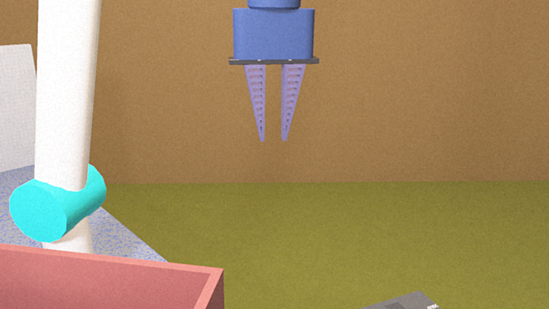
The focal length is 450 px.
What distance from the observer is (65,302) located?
1.775 feet

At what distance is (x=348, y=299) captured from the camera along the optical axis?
2161mm

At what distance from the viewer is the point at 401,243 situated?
2.634 meters

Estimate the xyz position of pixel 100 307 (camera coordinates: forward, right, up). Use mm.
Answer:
(535, -206, -182)

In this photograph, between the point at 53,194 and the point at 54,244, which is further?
the point at 54,244

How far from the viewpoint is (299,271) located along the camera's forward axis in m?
2.359

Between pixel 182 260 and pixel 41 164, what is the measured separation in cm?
194.7

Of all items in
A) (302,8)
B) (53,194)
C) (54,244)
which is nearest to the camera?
(302,8)

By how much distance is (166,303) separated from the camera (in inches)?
20.31

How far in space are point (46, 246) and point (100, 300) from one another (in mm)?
160

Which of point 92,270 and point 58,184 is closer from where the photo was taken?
point 92,270

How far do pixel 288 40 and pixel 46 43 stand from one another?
0.281 metres

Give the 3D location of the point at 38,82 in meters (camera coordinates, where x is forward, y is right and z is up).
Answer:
(0.546, -0.286, 0.087)

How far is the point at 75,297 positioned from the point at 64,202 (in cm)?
12.4

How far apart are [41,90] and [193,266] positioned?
282 mm

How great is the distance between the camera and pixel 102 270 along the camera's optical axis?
0.514 meters

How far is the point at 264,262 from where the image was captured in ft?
7.993

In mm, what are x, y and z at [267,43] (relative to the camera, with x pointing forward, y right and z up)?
(481, -8, 119)

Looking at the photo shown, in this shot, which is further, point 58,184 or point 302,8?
point 58,184

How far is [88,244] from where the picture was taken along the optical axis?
2.160ft

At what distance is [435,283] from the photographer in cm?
228.8

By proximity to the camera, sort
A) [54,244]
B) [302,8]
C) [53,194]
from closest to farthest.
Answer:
[302,8] < [53,194] < [54,244]

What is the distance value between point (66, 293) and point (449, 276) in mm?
2198
